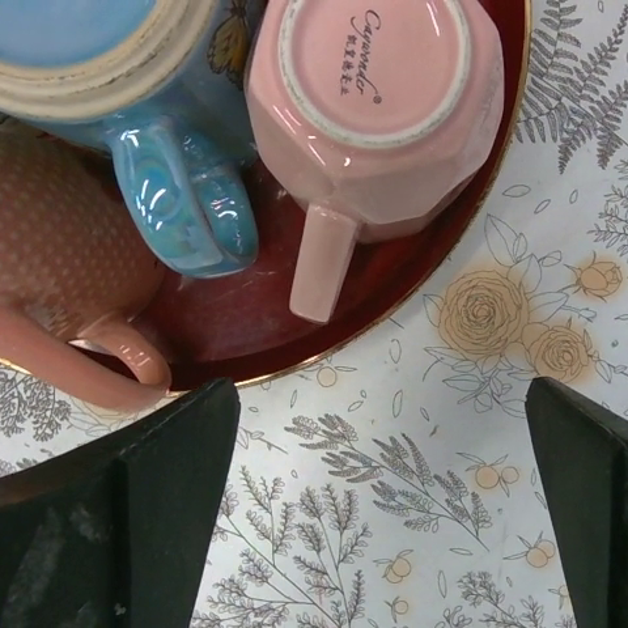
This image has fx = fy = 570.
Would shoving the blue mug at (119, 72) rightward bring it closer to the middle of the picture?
yes

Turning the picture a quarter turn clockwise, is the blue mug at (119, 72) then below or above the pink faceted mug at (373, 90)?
above

